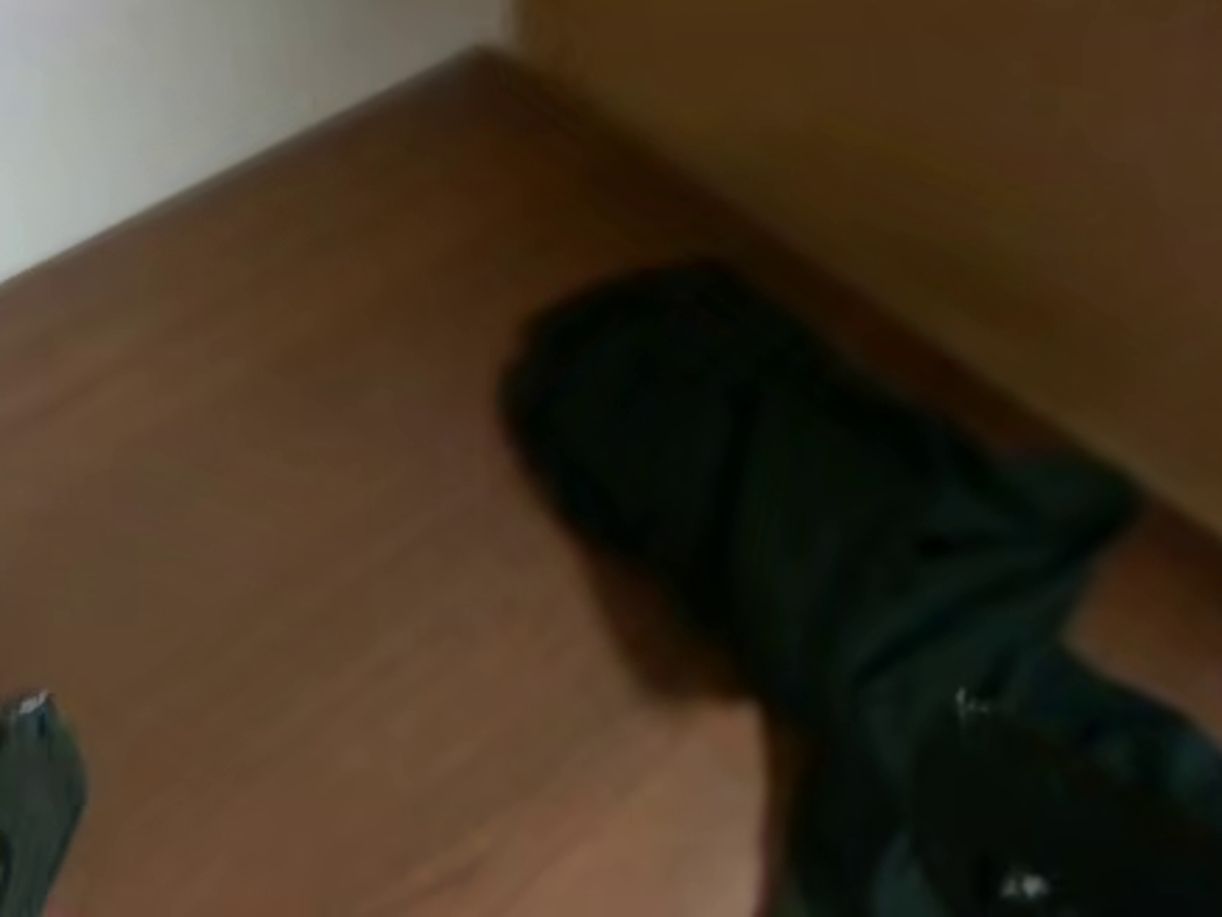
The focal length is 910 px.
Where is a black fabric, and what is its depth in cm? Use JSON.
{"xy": [871, 552], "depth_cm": 36.3}
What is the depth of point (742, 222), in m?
0.57
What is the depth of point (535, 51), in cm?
67.2
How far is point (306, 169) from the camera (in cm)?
59.5
